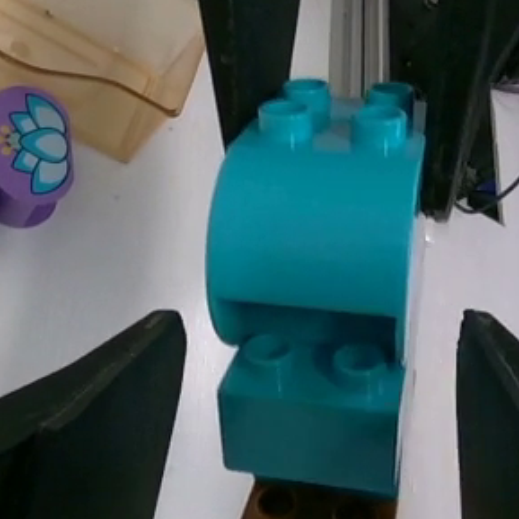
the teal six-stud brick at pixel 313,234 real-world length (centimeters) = 7
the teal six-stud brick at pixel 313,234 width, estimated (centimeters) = 3
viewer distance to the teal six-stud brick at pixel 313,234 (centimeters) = 11
